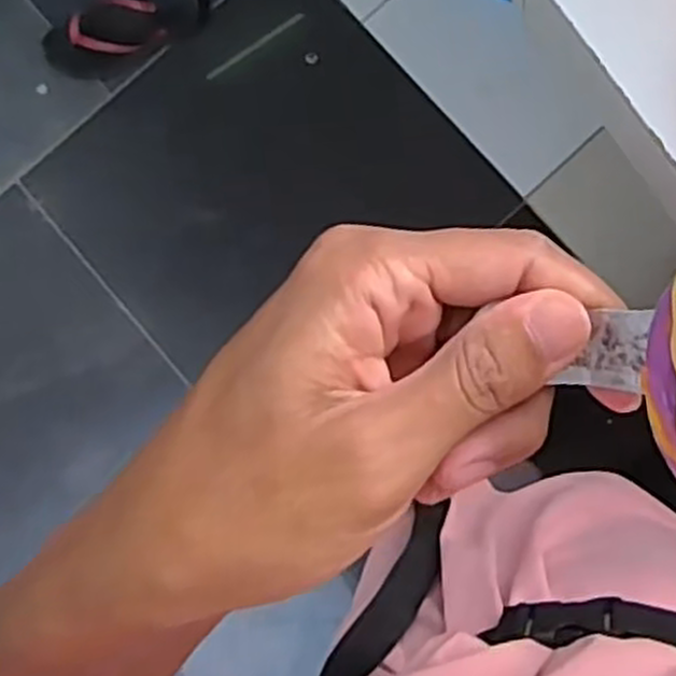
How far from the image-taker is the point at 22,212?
149.4 cm

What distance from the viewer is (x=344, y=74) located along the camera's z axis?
1.403m

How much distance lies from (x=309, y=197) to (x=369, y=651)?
1.080 m

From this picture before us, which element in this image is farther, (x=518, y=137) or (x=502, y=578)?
(x=518, y=137)

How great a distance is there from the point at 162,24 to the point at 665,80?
1.101 m

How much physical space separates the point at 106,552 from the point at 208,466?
0.099 feet

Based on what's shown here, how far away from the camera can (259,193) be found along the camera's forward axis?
1496 millimetres

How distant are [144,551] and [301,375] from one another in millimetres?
49

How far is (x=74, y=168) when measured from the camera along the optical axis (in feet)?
4.847

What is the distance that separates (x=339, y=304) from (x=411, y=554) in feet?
1.072

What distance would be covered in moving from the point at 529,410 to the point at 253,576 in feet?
0.226

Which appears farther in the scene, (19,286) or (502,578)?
(19,286)

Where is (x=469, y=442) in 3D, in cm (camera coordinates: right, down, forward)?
(3.0, 2.3, 19.7)

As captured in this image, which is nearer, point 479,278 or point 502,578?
point 479,278

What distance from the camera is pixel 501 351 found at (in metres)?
0.189

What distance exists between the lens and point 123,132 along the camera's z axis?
147.2 centimetres

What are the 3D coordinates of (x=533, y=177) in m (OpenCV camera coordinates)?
(0.309, -0.255, 1.316)

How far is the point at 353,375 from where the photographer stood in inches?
7.84

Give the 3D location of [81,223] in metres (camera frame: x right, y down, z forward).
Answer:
(-0.412, -0.197, 1.506)

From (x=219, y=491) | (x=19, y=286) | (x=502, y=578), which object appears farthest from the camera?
(x=19, y=286)

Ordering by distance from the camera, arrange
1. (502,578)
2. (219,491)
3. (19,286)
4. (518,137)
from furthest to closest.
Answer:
1. (19,286)
2. (518,137)
3. (502,578)
4. (219,491)

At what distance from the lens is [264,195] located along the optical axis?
149.5 centimetres

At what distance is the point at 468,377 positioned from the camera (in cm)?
18.8
